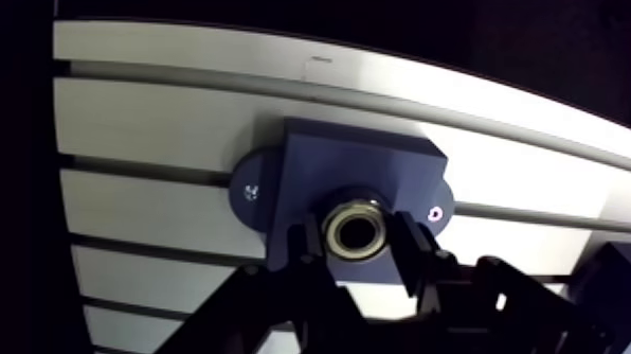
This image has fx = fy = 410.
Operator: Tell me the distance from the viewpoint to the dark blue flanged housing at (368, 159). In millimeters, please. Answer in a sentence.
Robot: The depth of the dark blue flanged housing at (368, 159) is 177 mm.
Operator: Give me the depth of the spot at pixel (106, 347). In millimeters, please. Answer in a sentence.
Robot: The estimated depth of the spot at pixel (106, 347) from the camera is 246 mm.
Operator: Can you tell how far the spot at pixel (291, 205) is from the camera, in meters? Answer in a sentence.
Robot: From the viewpoint of this photo, the spot at pixel (291, 205) is 0.181 m away.
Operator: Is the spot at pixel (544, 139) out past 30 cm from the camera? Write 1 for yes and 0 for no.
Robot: 0
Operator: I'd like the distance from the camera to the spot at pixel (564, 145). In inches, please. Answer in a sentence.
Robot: Measured from the camera, the spot at pixel (564, 145) is 8.7 in away.
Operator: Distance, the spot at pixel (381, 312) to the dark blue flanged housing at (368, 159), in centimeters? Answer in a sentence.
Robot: The spot at pixel (381, 312) and the dark blue flanged housing at (368, 159) are 12.4 cm apart.
